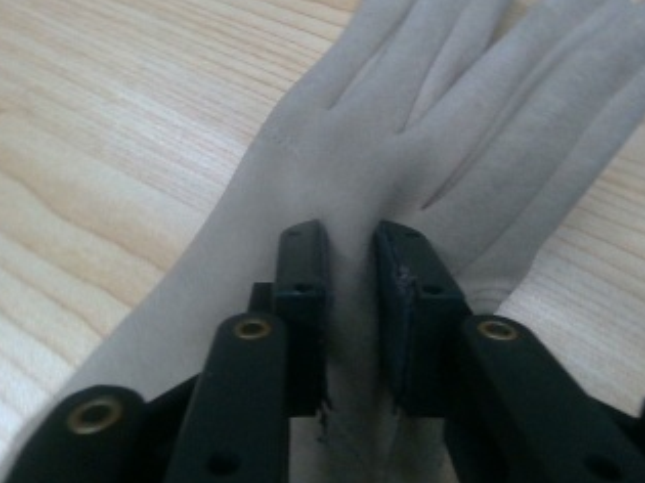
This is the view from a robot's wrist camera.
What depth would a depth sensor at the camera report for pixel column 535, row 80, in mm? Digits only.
110

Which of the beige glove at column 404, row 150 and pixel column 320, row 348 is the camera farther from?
beige glove at column 404, row 150

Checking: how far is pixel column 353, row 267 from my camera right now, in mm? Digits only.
95

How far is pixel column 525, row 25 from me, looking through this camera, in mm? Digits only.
122

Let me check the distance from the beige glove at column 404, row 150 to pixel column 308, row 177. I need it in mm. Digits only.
23

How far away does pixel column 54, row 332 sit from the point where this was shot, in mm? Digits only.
109

